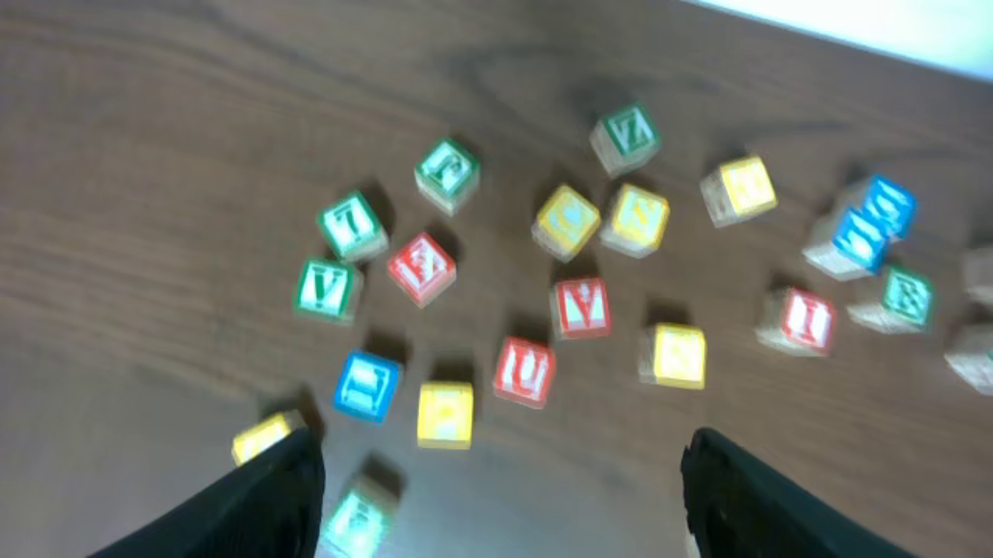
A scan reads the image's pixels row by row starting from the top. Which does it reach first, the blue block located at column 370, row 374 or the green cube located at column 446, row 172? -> The green cube.
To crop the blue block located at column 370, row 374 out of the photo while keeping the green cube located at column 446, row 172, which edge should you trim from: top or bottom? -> Bottom.
